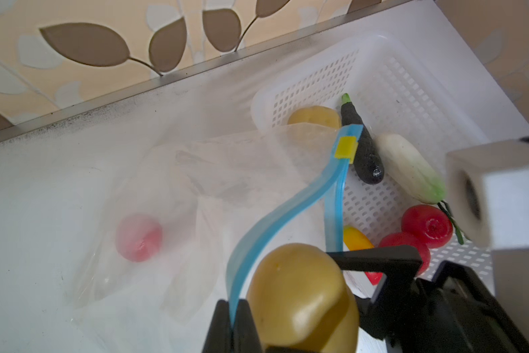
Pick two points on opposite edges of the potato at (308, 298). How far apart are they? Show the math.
Physical size ~ 6.0 cm
Edge pixels: (248, 291), (356, 305)
Apparent size = sqrt((356 - 248)**2 + (305 - 291)**2) = 109 px
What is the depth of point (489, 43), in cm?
50.3
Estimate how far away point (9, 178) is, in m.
0.367
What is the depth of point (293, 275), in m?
0.113
